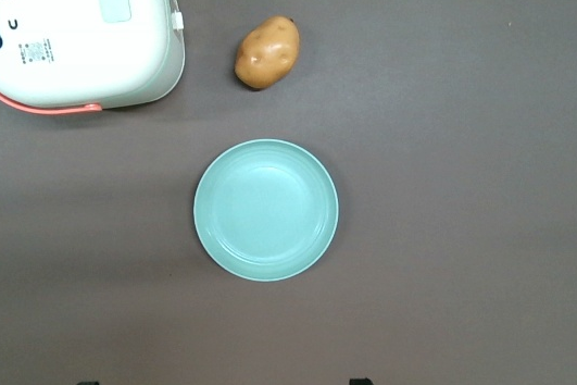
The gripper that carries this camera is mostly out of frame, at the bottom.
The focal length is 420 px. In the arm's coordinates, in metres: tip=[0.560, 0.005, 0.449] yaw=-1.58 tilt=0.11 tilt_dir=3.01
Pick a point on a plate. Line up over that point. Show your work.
Plate: at (266, 198)
Going straight down, the gripper lands at: (254, 195)
Gap right in the picture ≈ 0.018 m
Gap up in the picture ≈ -0.005 m
Picture right, in the arm's axes = (cos(yaw), sin(yaw)) = (cos(-1.58), sin(-1.58)) = (-0.009, -1.000)
Picture up, in the arm's axes = (-sin(yaw), cos(yaw)) = (1.000, -0.009)
Move = gap right × picture right + gap up × picture up = 0.018 × (-0.009, -1.000) + (-0.005) × (1.000, -0.009) = (-0.005, -0.018) m
Goal = tip + move = (0.560, 0.005) + (-0.005, -0.018) = (0.555, -0.013) m
Length of the move = √((-0.005)² + (-0.018)²) = 0.019 m
Lined up before the move (within 0.02 m)? 0.019 < 0.02, so yes
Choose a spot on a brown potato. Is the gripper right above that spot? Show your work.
Brown potato: at (268, 51)
Going straight down, the gripper lands at: (254, 195)
Gap right in the picture ≈ 0.022 m
Gap up in the picture ≈ 0.181 m
Picture right, in the arm's axes = (cos(yaw), sin(yaw)) = (cos(-1.58), sin(-1.58)) = (-0.009, -1.000)
Picture up, in the arm's axes = (-sin(yaw), cos(yaw)) = (1.000, -0.009)
Move = gap right × picture right + gap up × picture up = 0.022 × (-0.009, -1.000) + 0.181 × (1.000, -0.009) = (0.181, -0.024) m
Goal = tip + move = (0.560, 0.005) + (0.181, -0.024) = (0.741, -0.019) m
Length of the move = √(0.181² + (-0.024)²) = 0.183 m
Lined up (within 0.02 m)? 0.183 ≥ 0.02, so no
